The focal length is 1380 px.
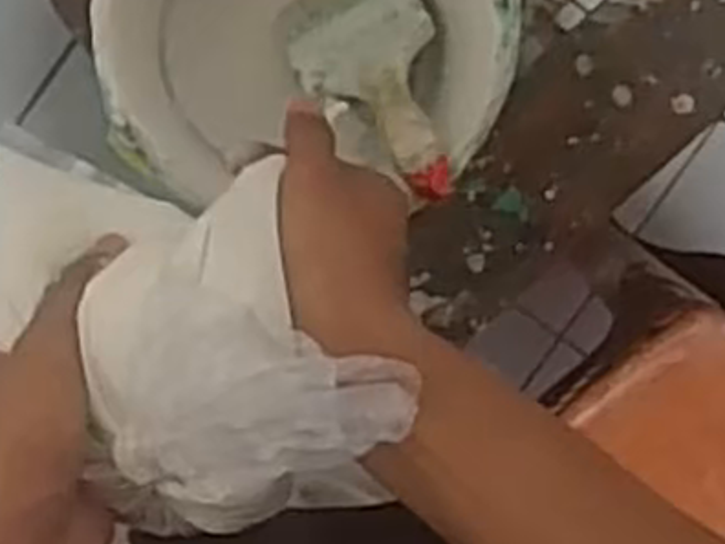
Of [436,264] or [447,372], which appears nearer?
[447,372]

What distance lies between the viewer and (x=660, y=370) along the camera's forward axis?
3.407ft

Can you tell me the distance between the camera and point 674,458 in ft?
3.517

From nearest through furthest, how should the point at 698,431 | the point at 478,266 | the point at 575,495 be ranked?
the point at 575,495
the point at 478,266
the point at 698,431

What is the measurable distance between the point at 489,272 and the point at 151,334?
0.325 meters

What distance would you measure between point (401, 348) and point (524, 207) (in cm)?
29.4

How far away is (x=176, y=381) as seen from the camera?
44.3 centimetres

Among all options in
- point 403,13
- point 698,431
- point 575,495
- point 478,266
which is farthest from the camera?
point 698,431

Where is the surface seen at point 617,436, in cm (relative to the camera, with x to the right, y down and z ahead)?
(19.3, 12.5, 103.6)

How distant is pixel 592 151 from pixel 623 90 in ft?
0.122

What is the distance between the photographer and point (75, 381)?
1.616 feet

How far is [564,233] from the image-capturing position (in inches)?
29.92

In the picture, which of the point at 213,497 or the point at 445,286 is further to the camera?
the point at 445,286

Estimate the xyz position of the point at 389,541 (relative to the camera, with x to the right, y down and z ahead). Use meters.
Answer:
(0.010, 0.098, 0.503)

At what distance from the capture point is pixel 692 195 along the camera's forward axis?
4.768 ft

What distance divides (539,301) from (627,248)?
0.596 feet

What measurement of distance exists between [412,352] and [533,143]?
0.998 ft

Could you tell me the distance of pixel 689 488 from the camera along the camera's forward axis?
107.3cm

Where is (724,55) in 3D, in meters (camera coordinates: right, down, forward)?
(0.198, -0.118, 0.753)

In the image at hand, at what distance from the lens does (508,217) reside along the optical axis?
75.8 cm

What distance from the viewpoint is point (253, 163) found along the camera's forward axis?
0.550m

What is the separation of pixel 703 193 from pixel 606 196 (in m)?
0.724

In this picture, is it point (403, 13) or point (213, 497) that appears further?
point (403, 13)
